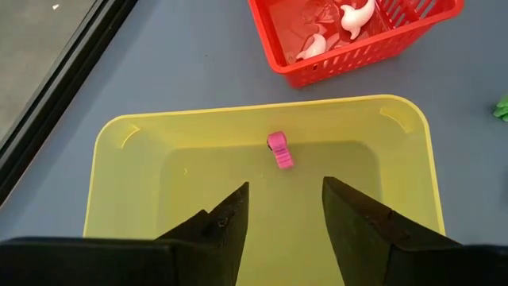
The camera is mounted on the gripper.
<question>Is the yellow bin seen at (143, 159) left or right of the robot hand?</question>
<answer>Left.</answer>
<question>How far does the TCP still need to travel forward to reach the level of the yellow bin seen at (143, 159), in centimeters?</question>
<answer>8.2 centimeters.</answer>
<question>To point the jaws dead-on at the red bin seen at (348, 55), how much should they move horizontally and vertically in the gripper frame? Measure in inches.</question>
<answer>1.9 inches to the right / 2.1 inches up.</answer>
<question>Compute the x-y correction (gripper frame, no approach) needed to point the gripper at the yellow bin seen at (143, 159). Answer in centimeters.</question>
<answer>9.6 centimeters to the left / 2.0 centimeters down.</answer>
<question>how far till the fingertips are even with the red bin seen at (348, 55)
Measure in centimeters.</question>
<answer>7.4 centimeters.</answer>
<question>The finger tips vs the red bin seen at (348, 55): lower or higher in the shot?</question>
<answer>Lower.</answer>
